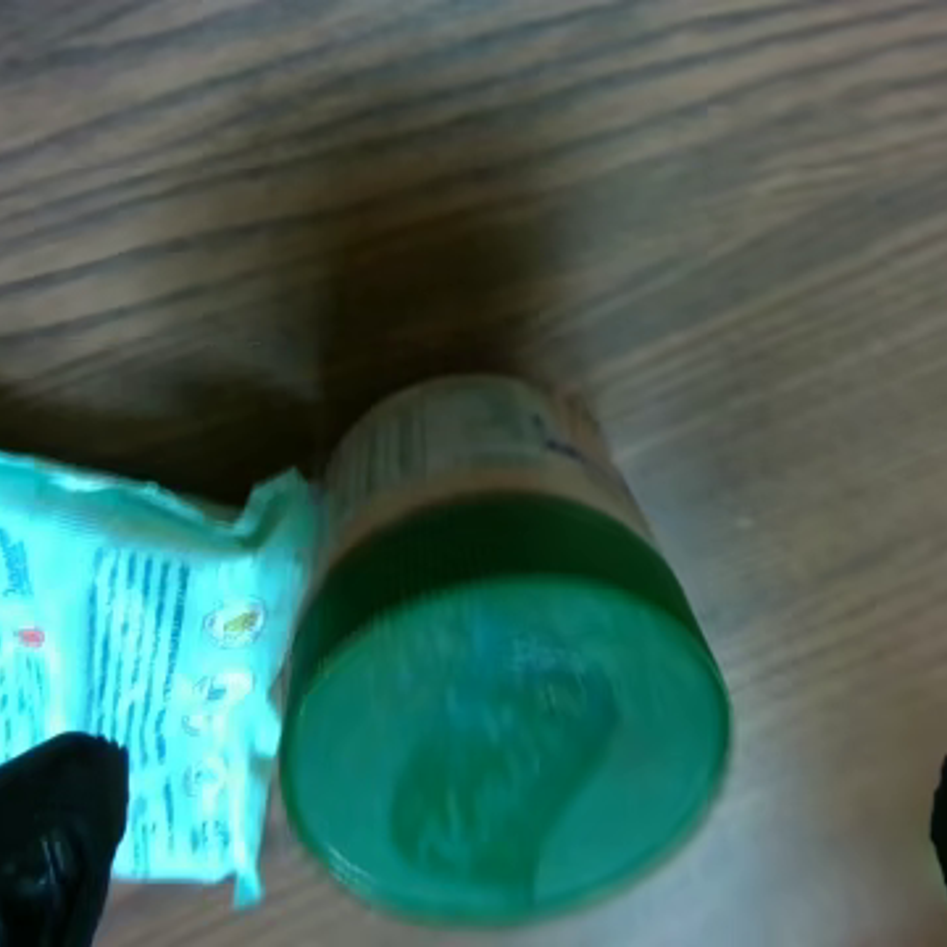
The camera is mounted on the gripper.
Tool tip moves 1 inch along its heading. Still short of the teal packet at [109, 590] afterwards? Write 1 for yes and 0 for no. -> 1
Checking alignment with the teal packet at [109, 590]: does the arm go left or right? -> Left.
